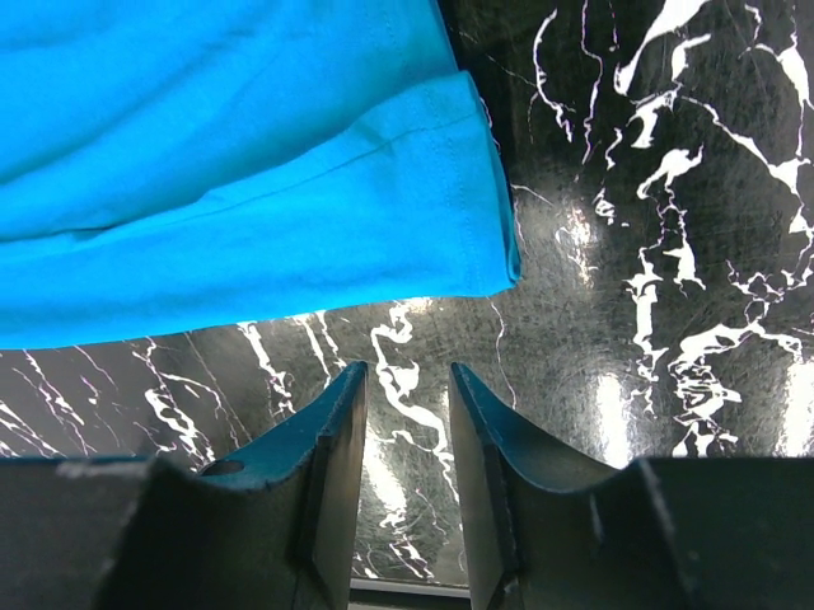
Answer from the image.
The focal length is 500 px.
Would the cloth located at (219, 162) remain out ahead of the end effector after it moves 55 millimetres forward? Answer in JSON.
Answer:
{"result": true}
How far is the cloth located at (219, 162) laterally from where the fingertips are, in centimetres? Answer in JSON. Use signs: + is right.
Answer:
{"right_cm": -7.7}
